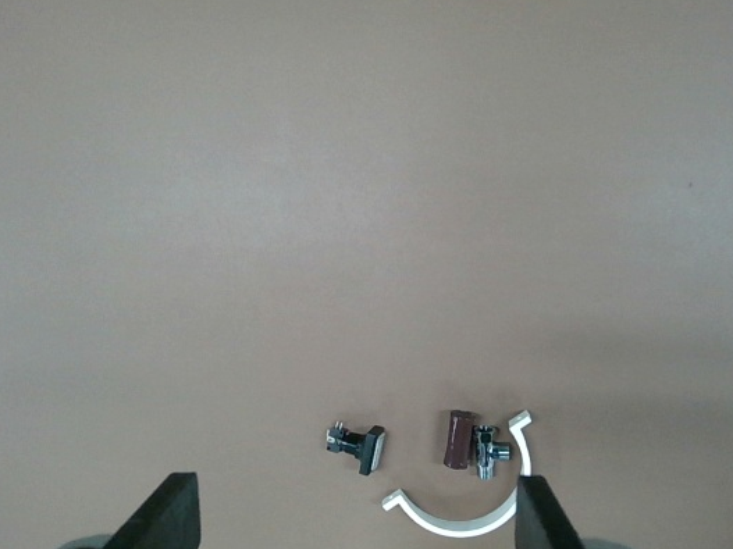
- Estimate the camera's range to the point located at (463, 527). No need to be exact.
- 60 centimetres.
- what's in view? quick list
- A white curved piece, a dark brown cylinder, a shiny metal fitting, a small black and metal part, and two dark gripper fingers on a tan surface.
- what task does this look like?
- Probably picking up small parts
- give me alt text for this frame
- A gripper's dark fingers above a plain tan surface with a few small parts near the bottom.
